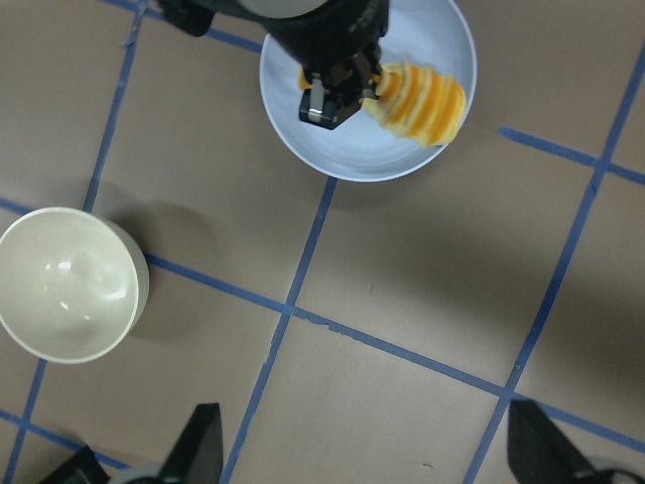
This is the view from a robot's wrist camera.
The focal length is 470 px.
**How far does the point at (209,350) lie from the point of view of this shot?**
Depth: 19.8 inches.

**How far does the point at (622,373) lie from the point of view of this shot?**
Depth: 18.1 inches.

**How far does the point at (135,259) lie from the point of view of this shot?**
Depth: 17.4 inches.

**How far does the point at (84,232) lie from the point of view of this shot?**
Depth: 18.8 inches.

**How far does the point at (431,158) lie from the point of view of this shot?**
Depth: 17.1 inches.

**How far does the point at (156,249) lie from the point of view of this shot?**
Depth: 19.5 inches.

